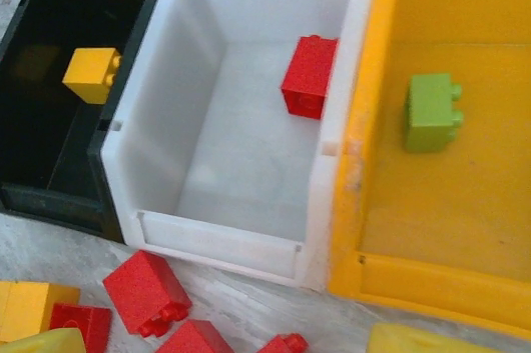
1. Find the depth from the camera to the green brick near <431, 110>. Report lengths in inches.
About 7.8 inches.
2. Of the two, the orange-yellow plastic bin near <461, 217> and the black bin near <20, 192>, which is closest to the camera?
That would be the orange-yellow plastic bin.
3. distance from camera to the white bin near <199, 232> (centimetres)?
Maybe 21.2 centimetres.
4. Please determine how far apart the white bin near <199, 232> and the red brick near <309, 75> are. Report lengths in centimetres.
About 11.3 centimetres apart.
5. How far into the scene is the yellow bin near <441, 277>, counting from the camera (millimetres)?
165 millimetres from the camera.
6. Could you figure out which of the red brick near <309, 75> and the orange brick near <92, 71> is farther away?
Looks like the orange brick.
